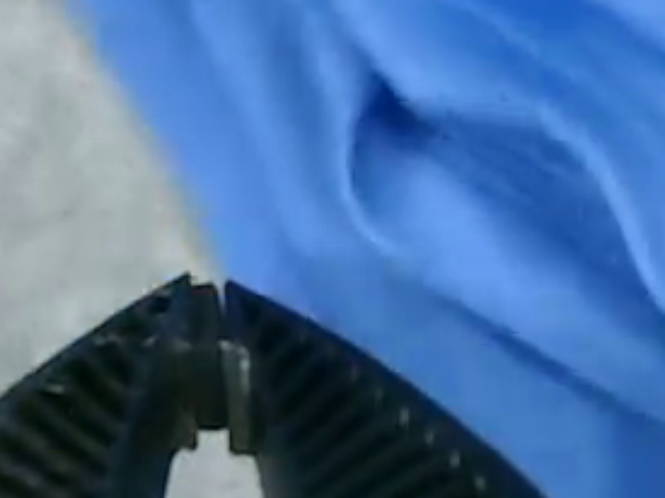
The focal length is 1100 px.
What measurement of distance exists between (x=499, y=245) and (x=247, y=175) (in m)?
0.036

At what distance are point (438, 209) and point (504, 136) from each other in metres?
0.014

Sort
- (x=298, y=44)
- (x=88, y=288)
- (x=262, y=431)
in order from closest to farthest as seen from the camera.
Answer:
(x=262, y=431) < (x=298, y=44) < (x=88, y=288)

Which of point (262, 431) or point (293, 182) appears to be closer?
point (262, 431)

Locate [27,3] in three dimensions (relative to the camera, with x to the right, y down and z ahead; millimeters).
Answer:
(-41, -33, 143)

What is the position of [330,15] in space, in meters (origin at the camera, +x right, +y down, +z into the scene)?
(0.000, -0.030, 0.141)

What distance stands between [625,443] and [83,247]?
0.288 ft

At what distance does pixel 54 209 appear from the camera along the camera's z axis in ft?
0.527

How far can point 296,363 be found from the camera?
0.391 feet

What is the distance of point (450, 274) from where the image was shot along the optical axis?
155 millimetres

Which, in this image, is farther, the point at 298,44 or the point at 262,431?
the point at 298,44

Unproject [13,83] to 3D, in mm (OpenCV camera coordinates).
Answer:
(-44, -23, 150)

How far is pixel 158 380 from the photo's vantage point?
116 millimetres

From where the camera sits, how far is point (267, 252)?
0.158m

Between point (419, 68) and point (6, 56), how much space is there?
5.6cm

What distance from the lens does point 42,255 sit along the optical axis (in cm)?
16.5

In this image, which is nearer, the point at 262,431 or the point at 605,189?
the point at 262,431

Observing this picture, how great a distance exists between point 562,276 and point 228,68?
5.5 centimetres

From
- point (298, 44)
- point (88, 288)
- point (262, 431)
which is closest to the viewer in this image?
point (262, 431)

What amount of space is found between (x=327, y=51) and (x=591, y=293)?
0.052m

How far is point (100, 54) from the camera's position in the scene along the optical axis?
145 mm

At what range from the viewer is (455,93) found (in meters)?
0.142

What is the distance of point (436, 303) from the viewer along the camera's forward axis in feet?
0.529
